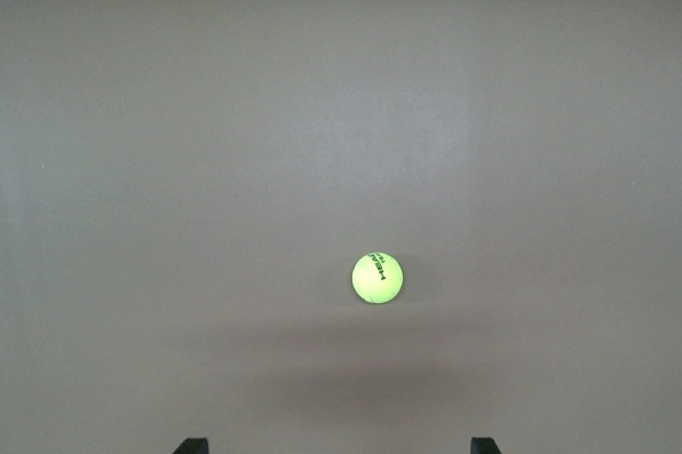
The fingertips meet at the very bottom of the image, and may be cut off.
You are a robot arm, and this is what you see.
What vertical offset, in the gripper frame, lies between the tennis ball located at column 378, row 277 and the gripper's approach axis (inches)?
=> up by 1.2
teleop check: sideways distance from claw to the tennis ball located at column 378, row 277 (inches)?
=> right by 0.8
The tennis ball located at column 378, row 277 is how far from the camera (inches)? Number only.
=> 21.9
